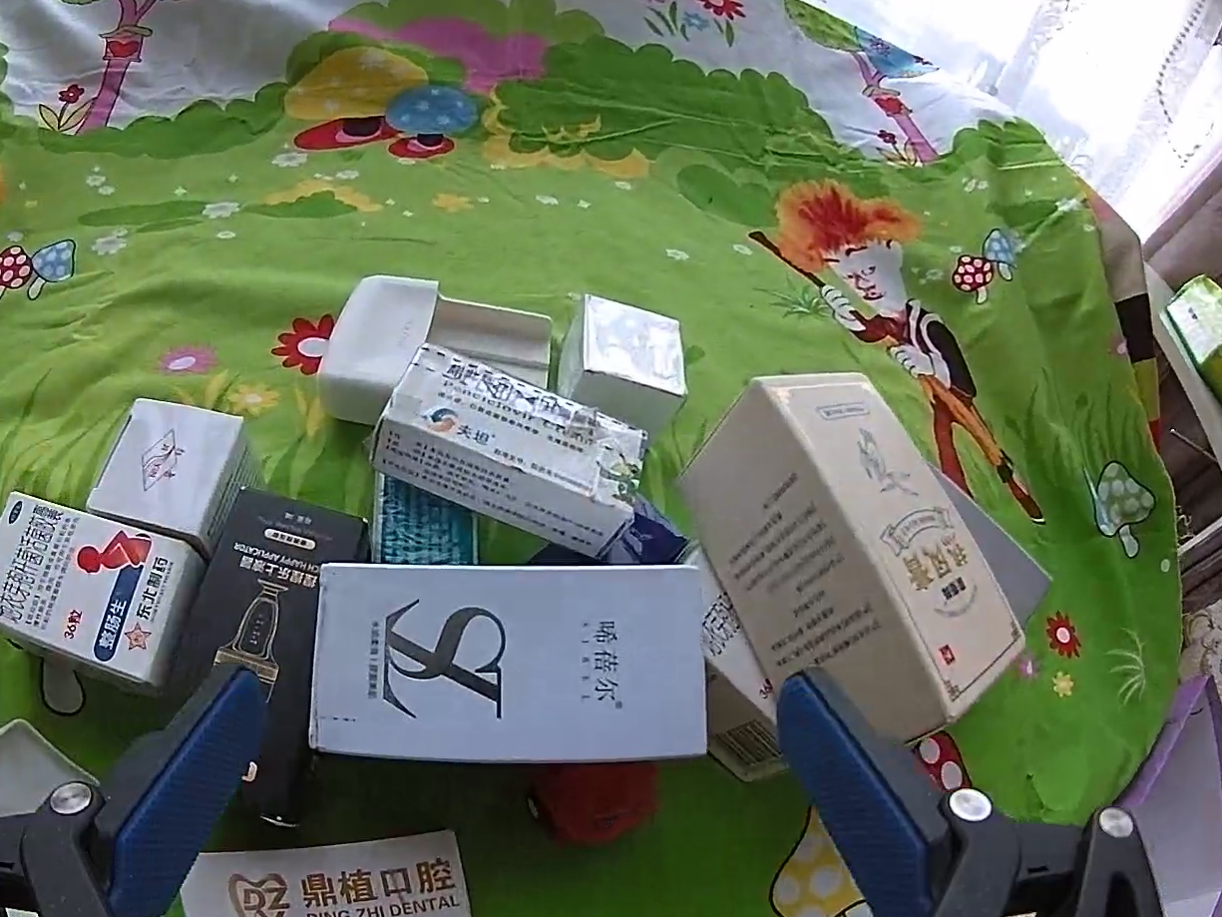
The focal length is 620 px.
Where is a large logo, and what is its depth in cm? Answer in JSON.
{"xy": [466, 653], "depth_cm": 12.2}
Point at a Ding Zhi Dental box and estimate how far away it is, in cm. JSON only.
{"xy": [332, 894], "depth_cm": 12.9}
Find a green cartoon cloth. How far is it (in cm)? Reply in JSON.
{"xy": [232, 280], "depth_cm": 24.5}
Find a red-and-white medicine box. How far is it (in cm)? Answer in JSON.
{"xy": [83, 590], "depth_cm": 13.1}
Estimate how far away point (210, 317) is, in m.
0.23
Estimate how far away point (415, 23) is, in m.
0.32
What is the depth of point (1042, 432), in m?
0.28
